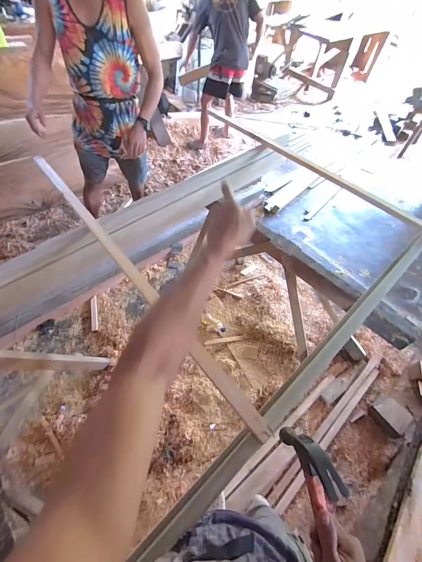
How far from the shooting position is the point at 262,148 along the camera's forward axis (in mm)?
1368

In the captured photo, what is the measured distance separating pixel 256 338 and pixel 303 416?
46.5 centimetres

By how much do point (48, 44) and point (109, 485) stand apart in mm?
1770

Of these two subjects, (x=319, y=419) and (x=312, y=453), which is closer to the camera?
(x=312, y=453)

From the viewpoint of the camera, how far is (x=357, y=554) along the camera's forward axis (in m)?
0.387

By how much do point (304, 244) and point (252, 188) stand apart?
679 mm

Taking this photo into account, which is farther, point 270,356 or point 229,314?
point 229,314

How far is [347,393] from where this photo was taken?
4.955 ft

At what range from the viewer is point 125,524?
217mm

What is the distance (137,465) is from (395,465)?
4.889 feet

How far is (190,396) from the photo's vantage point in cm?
139.5

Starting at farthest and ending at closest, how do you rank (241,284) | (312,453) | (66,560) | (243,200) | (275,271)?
(243,200)
(275,271)
(241,284)
(312,453)
(66,560)

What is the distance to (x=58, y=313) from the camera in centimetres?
173.0

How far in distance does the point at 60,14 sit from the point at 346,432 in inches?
93.92

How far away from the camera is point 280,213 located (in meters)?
2.612

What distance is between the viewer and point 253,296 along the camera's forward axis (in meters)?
1.814

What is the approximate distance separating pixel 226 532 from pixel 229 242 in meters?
0.536

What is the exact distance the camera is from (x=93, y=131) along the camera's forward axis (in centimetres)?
153.4

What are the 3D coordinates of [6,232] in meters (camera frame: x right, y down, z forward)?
(-1.624, -0.382, 2.121)

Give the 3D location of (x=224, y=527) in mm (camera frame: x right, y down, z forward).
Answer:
(25, 466, 504)

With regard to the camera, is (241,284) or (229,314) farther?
(241,284)

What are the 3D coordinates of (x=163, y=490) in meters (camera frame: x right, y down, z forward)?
(-0.204, 0.902, 1.150)

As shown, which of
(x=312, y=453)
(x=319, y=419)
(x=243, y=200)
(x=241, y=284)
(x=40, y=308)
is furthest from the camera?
(x=243, y=200)
